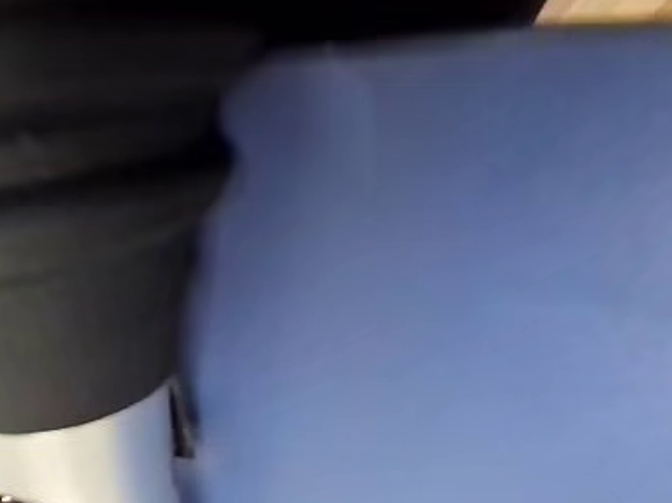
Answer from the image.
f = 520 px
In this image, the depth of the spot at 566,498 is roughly 0.077 m.
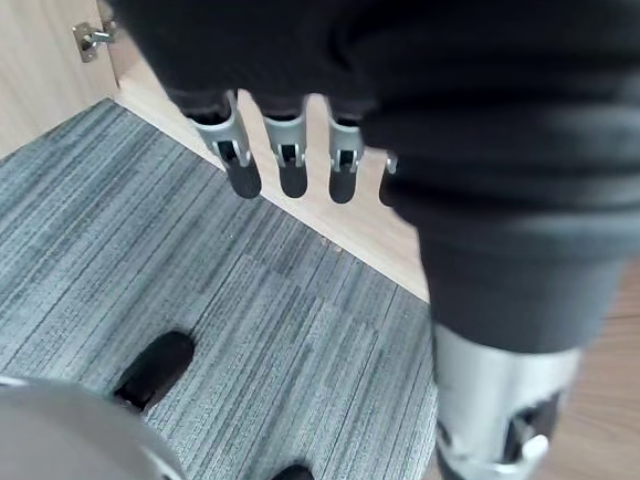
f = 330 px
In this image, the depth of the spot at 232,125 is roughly 0.120 m.
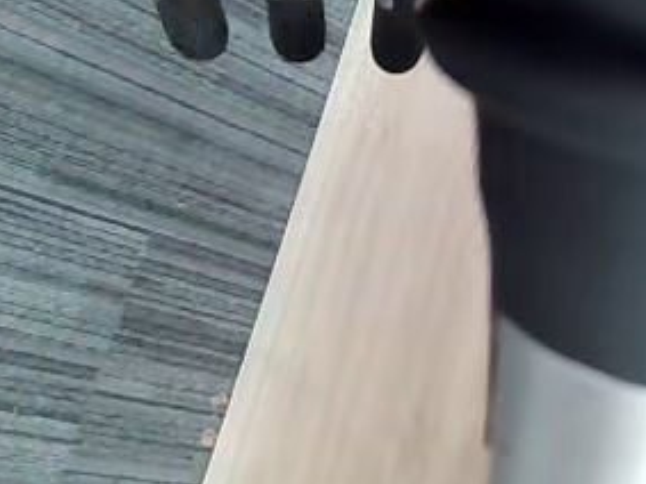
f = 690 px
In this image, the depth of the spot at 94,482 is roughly 0.611 m.
